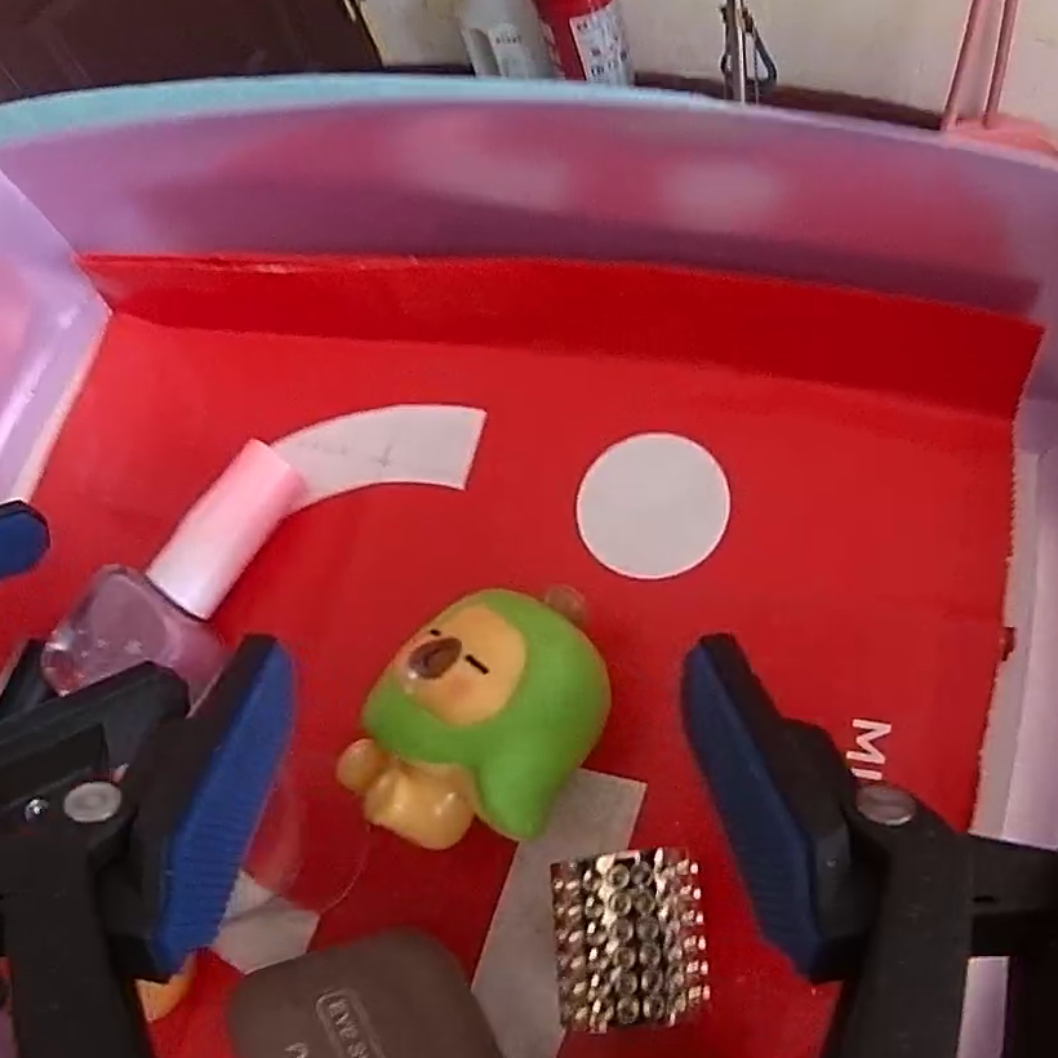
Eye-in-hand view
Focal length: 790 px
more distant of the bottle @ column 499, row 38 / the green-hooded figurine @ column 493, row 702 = the bottle
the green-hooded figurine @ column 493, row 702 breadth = 0.035 m
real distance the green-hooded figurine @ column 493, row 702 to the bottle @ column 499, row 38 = 1.222 m
